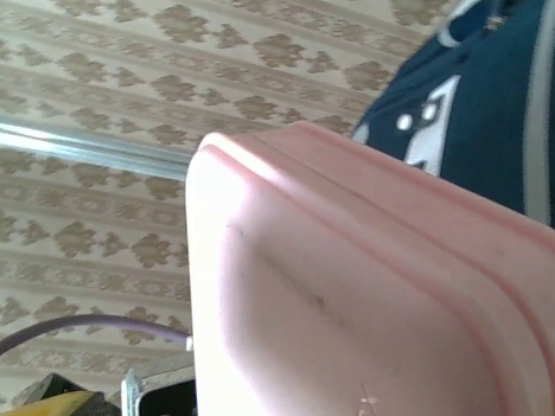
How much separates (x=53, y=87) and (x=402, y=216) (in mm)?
829

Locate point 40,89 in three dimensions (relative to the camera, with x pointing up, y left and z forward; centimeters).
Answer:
(19.4, 38.7, 78.7)

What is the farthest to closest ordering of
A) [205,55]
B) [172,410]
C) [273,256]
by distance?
[205,55]
[172,410]
[273,256]

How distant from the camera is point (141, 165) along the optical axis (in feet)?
3.041

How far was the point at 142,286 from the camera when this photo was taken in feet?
2.815

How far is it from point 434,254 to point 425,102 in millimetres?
374

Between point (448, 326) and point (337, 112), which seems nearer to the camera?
point (448, 326)

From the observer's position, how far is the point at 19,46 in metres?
0.698

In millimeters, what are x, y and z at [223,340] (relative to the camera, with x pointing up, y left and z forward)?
(-32, 13, 109)

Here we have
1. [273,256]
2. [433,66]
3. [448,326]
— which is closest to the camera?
[448,326]

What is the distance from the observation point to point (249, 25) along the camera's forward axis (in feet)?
2.048

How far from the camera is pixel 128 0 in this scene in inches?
23.80

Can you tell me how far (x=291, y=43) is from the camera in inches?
25.41

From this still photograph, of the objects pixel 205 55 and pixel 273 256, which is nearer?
pixel 273 256

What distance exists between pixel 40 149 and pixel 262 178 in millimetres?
928

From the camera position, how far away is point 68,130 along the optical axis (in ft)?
2.921

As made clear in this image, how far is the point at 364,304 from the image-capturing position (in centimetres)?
6.3

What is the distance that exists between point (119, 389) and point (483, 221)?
83.3 cm

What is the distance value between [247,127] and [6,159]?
17.73 inches

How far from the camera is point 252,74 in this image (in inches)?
27.92

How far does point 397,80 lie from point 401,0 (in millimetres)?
141

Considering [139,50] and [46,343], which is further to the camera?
[46,343]

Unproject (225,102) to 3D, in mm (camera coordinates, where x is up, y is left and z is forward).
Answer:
(173, 84, 779)
